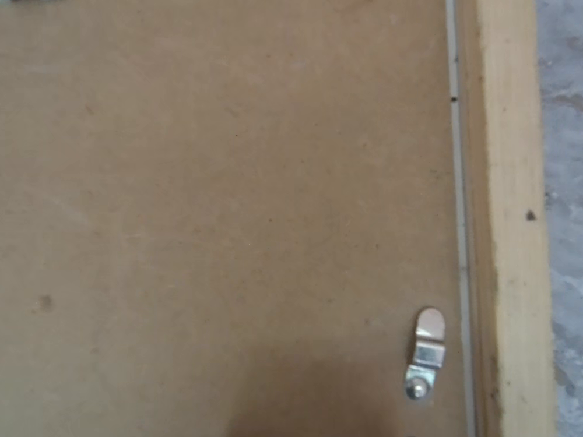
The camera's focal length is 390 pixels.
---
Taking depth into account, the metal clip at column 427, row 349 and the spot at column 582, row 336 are five centimetres apart.
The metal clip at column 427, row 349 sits ten centimetres from the camera.
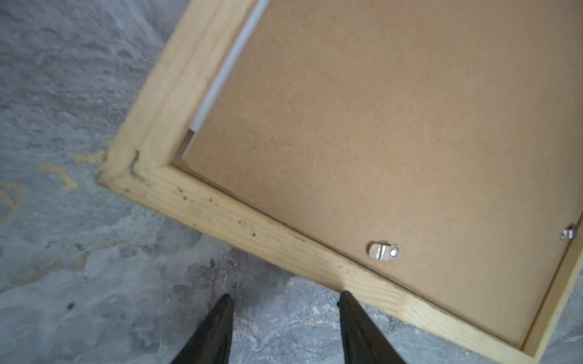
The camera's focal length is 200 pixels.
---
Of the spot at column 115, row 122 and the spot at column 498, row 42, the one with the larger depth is the spot at column 498, row 42.
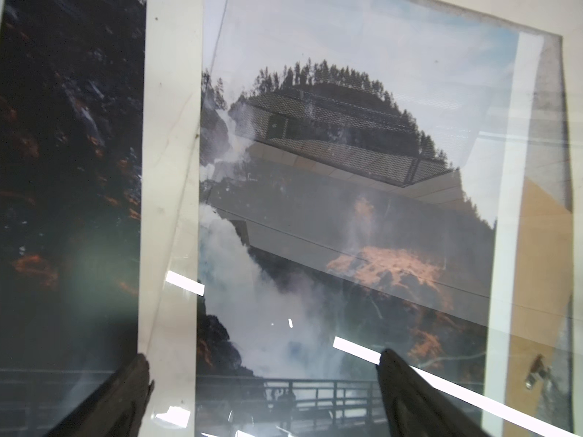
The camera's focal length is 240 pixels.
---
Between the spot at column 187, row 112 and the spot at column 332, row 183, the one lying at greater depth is the spot at column 332, row 183.
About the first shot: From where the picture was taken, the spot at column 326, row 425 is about ten centimetres away.
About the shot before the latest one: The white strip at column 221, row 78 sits eight centimetres from the camera.
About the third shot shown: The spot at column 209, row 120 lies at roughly twelve centimetres from the camera.
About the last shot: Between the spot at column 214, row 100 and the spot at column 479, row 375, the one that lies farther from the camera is the spot at column 479, row 375.
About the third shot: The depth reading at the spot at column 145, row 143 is eleven centimetres.
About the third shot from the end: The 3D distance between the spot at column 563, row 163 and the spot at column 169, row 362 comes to twelve centimetres.
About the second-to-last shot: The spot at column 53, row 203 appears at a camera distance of seven centimetres.
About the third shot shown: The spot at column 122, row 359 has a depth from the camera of ten centimetres.
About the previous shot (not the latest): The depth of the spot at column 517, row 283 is seventeen centimetres.
